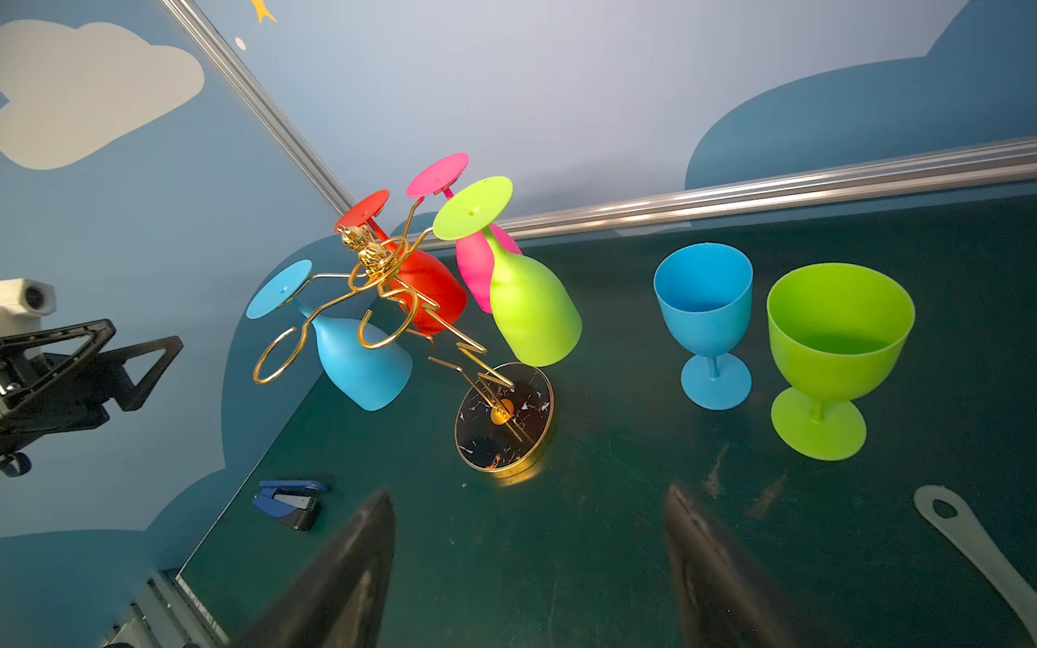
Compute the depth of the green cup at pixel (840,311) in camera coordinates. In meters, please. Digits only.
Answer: 0.303
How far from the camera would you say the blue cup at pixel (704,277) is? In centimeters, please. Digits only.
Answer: 37.6
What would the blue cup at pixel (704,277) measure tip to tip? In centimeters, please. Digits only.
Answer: 18.3
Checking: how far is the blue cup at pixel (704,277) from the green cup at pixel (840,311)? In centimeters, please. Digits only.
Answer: 11.1
